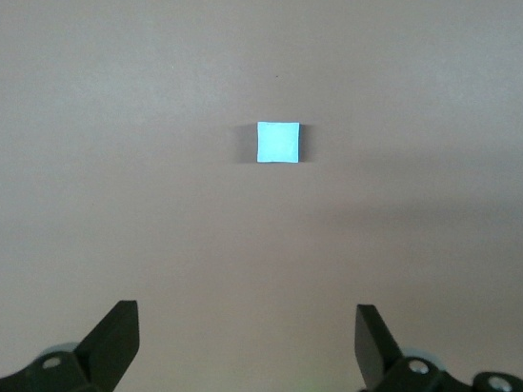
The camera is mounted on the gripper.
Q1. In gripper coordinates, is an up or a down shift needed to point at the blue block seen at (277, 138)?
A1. Shift up.

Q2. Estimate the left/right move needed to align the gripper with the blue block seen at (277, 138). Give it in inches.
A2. My estimate is 0.8 in right.

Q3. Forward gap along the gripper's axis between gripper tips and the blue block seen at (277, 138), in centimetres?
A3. Estimated 38.9 cm.

